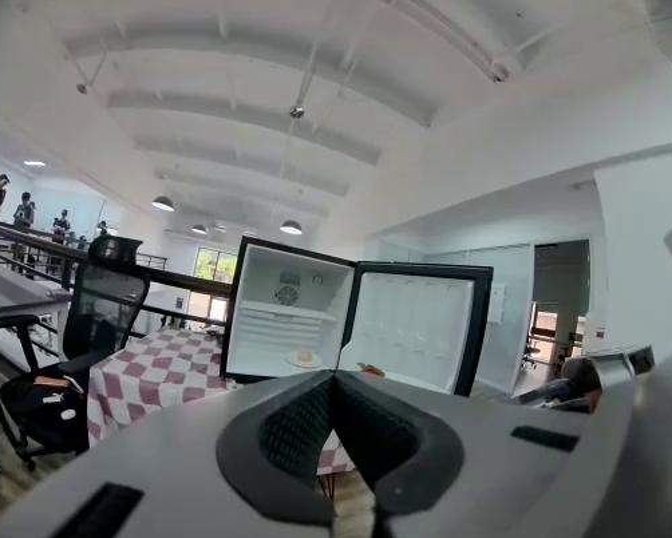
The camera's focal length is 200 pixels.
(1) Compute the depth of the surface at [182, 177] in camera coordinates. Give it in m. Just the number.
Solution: 4.26
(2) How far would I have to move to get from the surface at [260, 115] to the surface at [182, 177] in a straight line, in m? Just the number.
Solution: 2.96
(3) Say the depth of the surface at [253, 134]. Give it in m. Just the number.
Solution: 3.32
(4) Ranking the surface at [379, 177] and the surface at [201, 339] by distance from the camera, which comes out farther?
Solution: surface at [379, 177]
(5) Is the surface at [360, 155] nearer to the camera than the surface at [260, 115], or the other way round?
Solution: surface at [260, 115]
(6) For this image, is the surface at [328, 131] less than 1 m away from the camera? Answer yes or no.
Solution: no
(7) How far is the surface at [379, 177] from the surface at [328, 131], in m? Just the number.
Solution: 1.28
